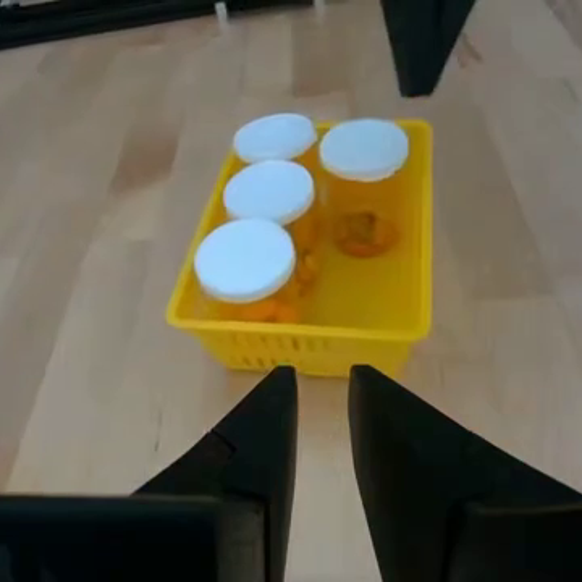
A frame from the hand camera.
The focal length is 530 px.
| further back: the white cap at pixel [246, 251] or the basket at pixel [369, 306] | basket |
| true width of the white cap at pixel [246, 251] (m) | 0.044 |
